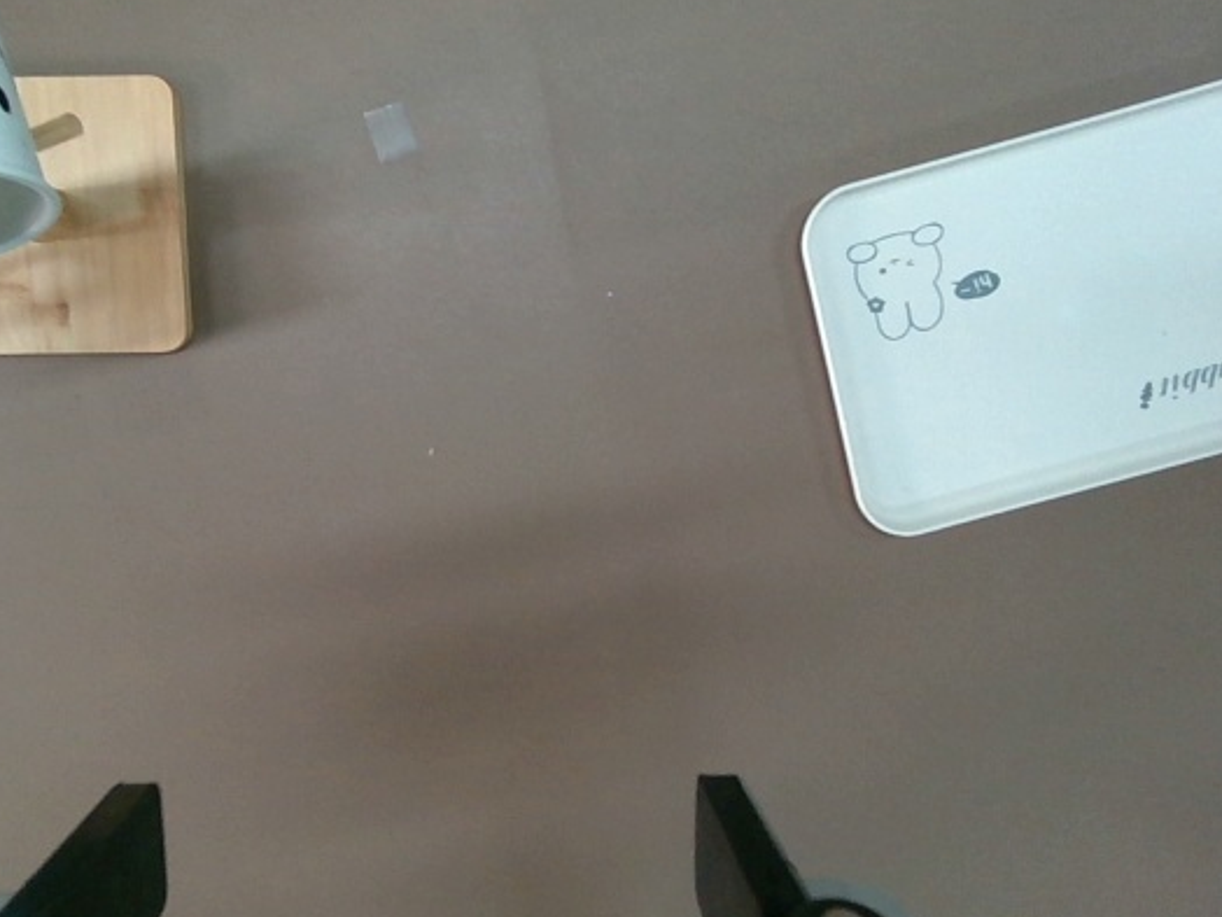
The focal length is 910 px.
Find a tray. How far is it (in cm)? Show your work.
Position in the image: (1022, 297)
Opposite edges: (1004, 142), (1096, 487)
Span in the image = √((1096 − 1004)² + (487 − 142)²) = 357 px
Physical span ≈ 22.0 cm
Distance from the camera = focal length × physical span / span in the image = 910 × 22.0 / 357 = 56.1 cm
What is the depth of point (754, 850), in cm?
12.2
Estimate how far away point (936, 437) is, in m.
0.558
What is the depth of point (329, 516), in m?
0.567
